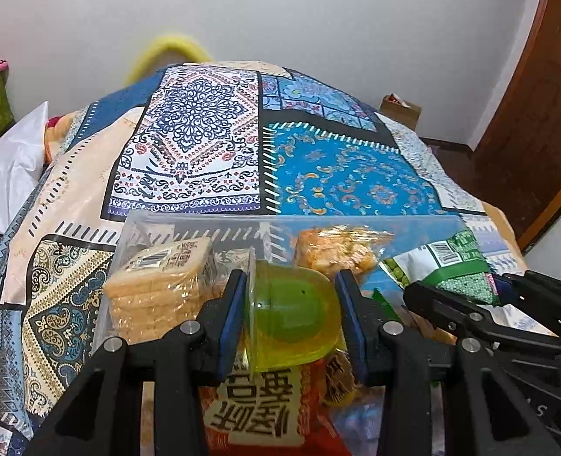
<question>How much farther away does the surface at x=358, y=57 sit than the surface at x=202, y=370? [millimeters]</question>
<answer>That's about 1029 millimetres.</answer>
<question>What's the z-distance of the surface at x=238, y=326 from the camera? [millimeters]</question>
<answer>Roughly 89 millimetres from the viewpoint.</answer>
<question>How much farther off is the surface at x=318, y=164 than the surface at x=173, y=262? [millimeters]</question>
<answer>178 millimetres behind.</answer>
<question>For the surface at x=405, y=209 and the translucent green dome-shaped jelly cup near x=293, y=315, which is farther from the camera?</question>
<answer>The surface at x=405, y=209 sits farther back.</answer>
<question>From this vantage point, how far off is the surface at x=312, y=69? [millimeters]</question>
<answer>That's 1121 millimetres.</answer>
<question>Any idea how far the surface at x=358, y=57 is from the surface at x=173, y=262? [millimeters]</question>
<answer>1371 millimetres or so.</answer>
